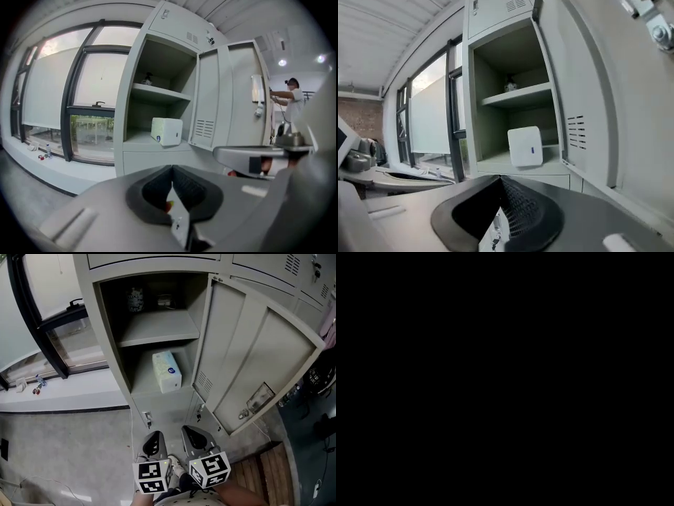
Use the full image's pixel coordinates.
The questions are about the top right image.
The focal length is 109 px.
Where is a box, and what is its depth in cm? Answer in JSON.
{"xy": [525, 147], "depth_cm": 24.5}
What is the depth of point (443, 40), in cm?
146.3
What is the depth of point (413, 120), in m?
1.963
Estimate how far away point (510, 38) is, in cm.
34.0
